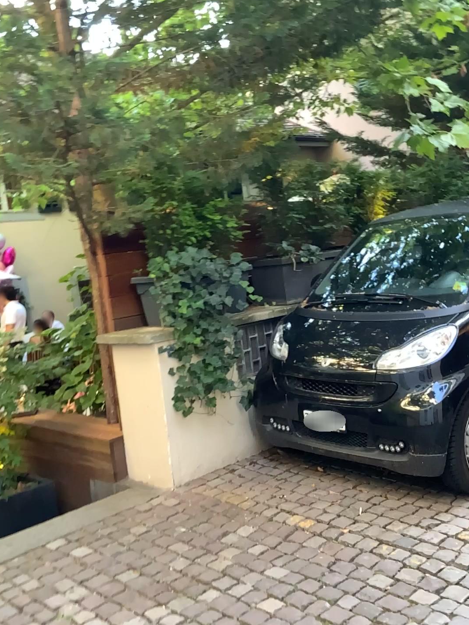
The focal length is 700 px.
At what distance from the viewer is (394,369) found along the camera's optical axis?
11.7 ft

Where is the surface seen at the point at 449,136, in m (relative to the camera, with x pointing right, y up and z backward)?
(1.39, 1.14, -4.45)

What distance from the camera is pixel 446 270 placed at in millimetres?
4204

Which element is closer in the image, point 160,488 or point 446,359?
point 446,359

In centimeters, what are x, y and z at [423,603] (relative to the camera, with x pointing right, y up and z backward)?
(72, -111, -275)

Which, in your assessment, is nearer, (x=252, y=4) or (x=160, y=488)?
(x=252, y=4)

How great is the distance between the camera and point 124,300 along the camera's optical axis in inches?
186

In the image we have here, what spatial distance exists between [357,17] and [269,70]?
0.66 m

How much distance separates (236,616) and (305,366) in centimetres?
155

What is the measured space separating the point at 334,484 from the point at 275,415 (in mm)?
595

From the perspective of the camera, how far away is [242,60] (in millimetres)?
4268

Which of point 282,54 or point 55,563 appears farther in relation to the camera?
point 282,54

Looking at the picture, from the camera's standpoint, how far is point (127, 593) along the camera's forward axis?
3081 mm

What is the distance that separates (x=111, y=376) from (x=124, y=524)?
3.68 ft

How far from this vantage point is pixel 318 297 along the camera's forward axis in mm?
4619

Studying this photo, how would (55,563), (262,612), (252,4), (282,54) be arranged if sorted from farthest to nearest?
1. (282,54)
2. (252,4)
3. (55,563)
4. (262,612)

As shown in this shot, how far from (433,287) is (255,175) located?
4.71ft

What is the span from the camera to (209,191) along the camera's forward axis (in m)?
4.65

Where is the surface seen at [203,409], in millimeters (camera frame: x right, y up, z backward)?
(-191, -594, -4401)

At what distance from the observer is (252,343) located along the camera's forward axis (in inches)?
189

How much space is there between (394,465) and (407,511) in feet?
0.78

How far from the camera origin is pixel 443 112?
453 cm

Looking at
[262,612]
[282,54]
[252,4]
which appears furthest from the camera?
[282,54]
